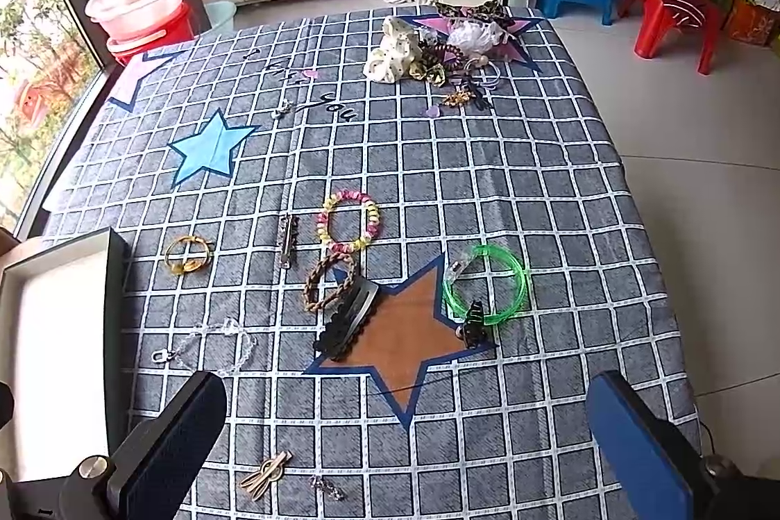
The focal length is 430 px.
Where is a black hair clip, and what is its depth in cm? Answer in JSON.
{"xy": [359, 301], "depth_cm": 38.6}
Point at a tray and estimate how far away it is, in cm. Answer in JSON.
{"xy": [55, 332], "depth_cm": 37.2}
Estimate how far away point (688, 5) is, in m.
1.182
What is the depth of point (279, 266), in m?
0.411
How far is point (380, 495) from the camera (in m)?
0.308
